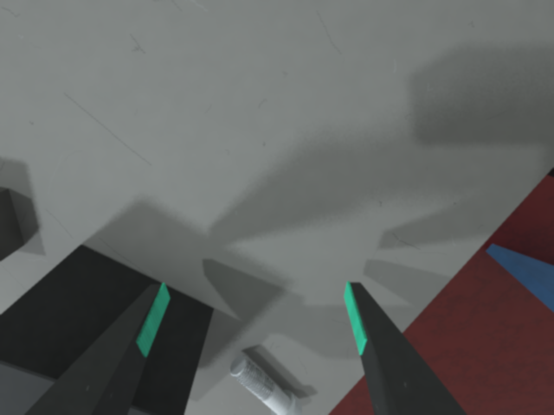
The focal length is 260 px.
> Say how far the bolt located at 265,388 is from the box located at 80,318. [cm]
14.6 centimeters
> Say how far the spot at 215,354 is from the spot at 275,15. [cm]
23.5 centimeters
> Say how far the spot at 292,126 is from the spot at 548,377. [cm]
240.0 centimeters
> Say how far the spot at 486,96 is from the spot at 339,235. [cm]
9.9 centimeters
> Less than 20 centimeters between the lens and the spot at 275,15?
yep
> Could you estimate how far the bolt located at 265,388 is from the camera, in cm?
20.9 centimeters
